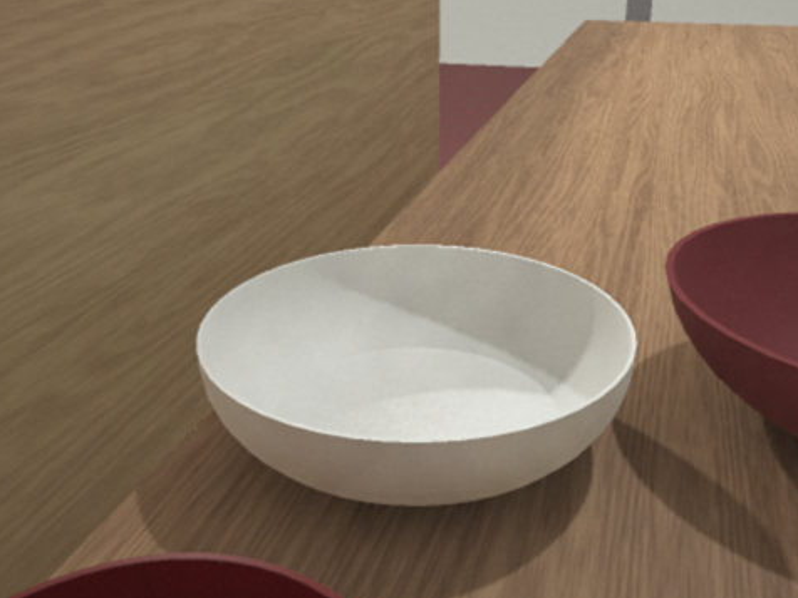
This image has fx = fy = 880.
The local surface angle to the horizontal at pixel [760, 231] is 73 deg.
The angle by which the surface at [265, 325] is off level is 63 deg.
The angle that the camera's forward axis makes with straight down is 66 deg.
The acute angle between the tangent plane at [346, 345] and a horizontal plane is 36 deg.
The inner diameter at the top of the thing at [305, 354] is 15.0cm.
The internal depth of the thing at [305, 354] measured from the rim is 3.8cm.
